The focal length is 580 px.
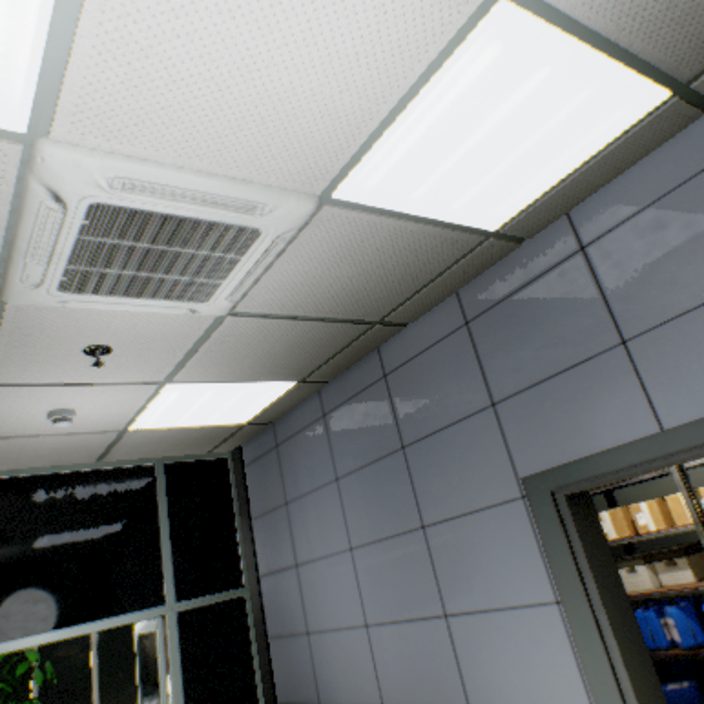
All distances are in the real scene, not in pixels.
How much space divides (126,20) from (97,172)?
1.78 feet

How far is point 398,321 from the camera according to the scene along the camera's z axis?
365 centimetres

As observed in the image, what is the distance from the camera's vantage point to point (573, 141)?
2.26m

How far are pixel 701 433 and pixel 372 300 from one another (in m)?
1.69

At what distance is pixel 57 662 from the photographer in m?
15.6

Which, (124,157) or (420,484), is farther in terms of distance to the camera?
(420,484)

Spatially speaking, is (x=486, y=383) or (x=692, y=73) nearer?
(x=692, y=73)

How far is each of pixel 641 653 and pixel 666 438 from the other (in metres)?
1.00

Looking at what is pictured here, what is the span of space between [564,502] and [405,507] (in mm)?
1187

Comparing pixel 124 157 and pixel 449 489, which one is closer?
pixel 124 157

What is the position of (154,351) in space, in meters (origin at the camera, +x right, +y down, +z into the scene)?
(-1.10, -0.01, 3.27)

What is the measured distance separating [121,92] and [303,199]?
78 cm

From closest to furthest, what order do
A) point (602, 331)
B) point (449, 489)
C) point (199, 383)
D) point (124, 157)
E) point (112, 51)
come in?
point (112, 51) < point (124, 157) < point (602, 331) < point (449, 489) < point (199, 383)

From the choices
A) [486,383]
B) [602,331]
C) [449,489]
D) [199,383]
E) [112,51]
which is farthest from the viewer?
[199,383]

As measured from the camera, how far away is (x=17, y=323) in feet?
8.76

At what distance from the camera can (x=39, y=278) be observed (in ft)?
7.43

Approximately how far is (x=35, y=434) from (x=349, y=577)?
7.95ft

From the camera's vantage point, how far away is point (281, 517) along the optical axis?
199 inches

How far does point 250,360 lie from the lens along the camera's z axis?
3.71m

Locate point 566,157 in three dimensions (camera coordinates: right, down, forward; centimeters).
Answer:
(89, -81, 235)

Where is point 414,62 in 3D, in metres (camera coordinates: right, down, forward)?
(0.19, -0.88, 1.71)

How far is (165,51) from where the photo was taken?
1501mm

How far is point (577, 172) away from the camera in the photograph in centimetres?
250
